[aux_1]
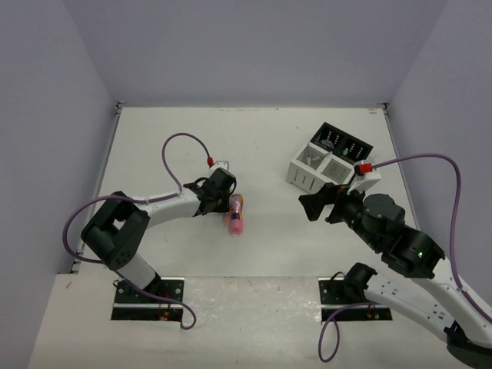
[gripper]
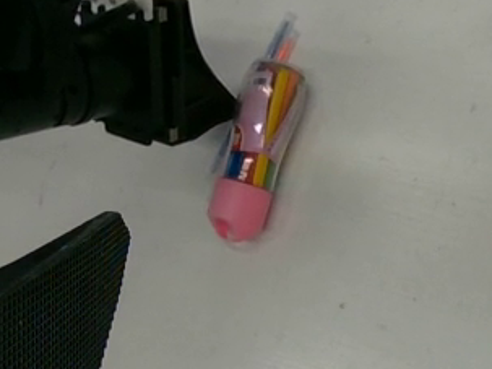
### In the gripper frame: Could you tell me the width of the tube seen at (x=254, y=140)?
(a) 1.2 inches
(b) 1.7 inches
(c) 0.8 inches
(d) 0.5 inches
b

